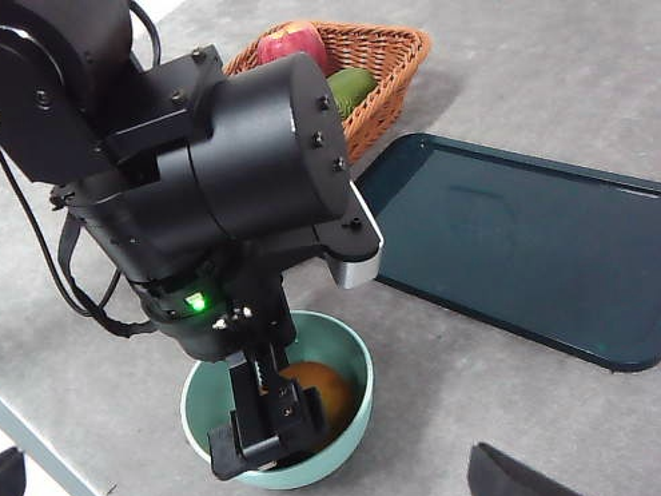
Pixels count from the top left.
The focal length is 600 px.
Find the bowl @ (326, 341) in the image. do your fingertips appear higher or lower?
Lower.
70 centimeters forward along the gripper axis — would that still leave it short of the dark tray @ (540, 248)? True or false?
False.
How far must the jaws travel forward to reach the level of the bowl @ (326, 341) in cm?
24.9 centimeters.
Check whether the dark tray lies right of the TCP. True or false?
True.
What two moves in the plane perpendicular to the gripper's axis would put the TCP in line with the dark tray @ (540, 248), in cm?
Right 21.1 centimeters / down 3.8 centimeters.
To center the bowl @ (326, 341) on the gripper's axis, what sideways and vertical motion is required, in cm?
Right 5.0 centimeters / down 8.1 centimeters.
